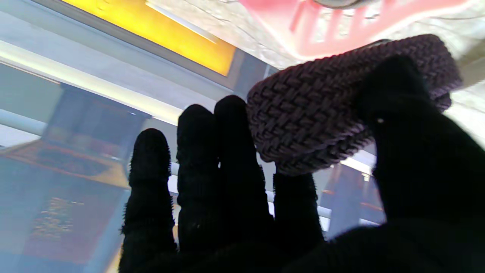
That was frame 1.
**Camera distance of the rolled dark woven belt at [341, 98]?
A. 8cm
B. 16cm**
A.

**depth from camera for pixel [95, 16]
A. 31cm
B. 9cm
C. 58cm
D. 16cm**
A.

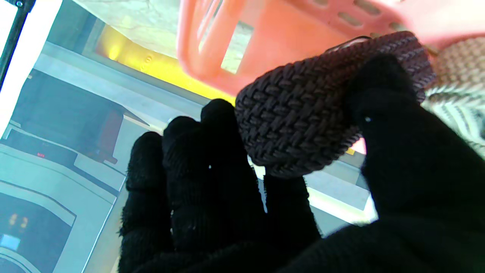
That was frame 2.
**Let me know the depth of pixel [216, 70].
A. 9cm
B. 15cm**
B.

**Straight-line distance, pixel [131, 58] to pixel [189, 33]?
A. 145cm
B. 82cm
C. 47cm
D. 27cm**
C.

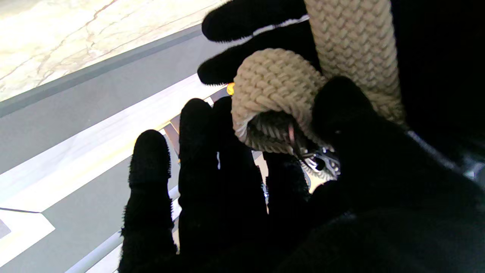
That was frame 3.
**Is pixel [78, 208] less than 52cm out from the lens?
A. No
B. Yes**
B.

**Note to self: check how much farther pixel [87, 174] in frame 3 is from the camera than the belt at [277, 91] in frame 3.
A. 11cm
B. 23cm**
B.

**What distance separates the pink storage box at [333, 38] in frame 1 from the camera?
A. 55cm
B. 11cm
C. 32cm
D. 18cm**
D.

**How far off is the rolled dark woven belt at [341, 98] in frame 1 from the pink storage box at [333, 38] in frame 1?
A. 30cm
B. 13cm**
B.

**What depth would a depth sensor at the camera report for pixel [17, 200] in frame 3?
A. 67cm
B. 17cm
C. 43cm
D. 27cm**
D.

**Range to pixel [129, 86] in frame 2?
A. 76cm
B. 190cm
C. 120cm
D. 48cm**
D.

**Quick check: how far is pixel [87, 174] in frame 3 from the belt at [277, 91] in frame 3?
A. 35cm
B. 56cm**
A.

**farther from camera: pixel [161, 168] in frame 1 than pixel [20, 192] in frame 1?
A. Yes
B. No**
B.

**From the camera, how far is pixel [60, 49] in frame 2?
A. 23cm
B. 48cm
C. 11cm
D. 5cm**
B.

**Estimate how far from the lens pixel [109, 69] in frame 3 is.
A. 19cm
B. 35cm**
B.

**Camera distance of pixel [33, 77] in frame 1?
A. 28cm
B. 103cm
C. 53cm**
A.

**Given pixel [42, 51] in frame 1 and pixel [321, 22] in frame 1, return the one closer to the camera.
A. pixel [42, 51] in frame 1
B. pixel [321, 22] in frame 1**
B.

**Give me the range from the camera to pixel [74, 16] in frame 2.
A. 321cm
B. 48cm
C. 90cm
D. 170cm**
B.

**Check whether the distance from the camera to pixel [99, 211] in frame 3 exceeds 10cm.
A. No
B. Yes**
B.

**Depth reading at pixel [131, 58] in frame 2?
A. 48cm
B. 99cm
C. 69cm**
A.

